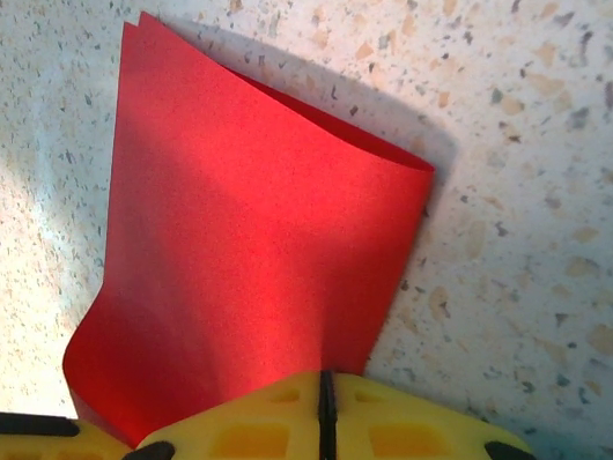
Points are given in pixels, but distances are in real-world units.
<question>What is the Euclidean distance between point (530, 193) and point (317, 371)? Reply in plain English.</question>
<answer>I get 5.1 cm.</answer>
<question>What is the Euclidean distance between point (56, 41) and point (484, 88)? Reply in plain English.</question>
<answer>I get 14.5 cm.</answer>
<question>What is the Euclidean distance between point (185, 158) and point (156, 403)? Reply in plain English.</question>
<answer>I get 8.3 cm.</answer>
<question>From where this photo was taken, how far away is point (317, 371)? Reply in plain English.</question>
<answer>Maybe 8.9 cm.</answer>
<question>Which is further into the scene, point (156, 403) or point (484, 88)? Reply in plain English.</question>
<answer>Point (156, 403) is further.</answer>
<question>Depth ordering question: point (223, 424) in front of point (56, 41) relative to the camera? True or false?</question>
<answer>True</answer>
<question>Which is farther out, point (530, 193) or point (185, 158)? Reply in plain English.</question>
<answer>Point (185, 158) lies farther out.</answer>
